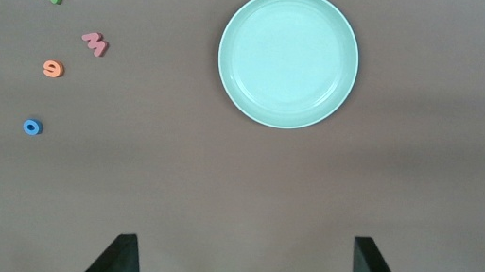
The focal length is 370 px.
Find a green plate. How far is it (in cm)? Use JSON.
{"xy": [289, 59], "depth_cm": 53.8}
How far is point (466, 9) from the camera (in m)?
0.518
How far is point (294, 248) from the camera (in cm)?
63.5
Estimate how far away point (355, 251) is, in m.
0.145
